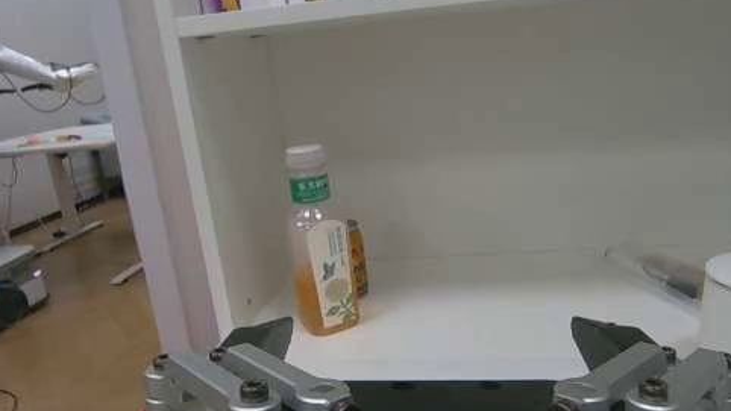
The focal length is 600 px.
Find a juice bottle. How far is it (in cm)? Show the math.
Location: (317, 229)
Edge pixels: (307, 146), (331, 333)
Size in pixels = √((331 − 307)² + (333 − 146)²) = 189 px
Physical size ≈ 20.3 cm
Distance from the camera = focal length × physical size / size in pixels = 600 × 20.3 / 189 = 64.4 cm
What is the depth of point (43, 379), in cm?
218.9
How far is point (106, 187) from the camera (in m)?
5.10
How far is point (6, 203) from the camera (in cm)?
407.9
